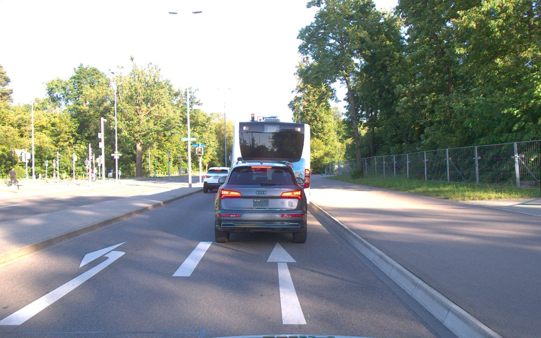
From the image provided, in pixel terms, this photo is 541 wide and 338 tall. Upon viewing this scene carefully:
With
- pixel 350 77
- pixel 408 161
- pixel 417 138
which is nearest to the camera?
pixel 408 161

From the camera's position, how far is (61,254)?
8.01 meters

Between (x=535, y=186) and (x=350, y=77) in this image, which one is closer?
(x=535, y=186)

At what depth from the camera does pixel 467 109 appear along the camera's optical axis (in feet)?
75.1

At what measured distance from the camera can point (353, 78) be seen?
1630 inches

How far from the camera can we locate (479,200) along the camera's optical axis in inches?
615

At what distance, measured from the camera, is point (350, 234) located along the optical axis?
32.2 feet

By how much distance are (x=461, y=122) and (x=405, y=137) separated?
13239 millimetres

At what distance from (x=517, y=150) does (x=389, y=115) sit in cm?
2104

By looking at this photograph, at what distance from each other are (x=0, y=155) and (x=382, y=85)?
2507 inches

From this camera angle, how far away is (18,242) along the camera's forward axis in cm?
836

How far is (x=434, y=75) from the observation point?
31251 millimetres

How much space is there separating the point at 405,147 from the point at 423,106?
348cm

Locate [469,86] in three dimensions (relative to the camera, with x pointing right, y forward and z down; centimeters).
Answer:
(1242, 2906, -489)

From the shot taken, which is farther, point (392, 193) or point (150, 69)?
point (150, 69)

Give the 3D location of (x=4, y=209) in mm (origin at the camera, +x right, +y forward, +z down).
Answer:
(-9868, 16571, 1520)

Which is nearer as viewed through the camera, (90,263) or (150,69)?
(90,263)

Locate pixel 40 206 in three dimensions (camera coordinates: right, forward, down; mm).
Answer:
(-9383, 18173, 1520)

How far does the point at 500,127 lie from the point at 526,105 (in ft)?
4.56

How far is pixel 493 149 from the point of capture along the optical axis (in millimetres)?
23826

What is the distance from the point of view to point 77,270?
21.9ft

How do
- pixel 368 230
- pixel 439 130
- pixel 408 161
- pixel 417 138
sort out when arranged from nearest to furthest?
pixel 368 230, pixel 439 130, pixel 408 161, pixel 417 138

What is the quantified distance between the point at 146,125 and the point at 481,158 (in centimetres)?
5700
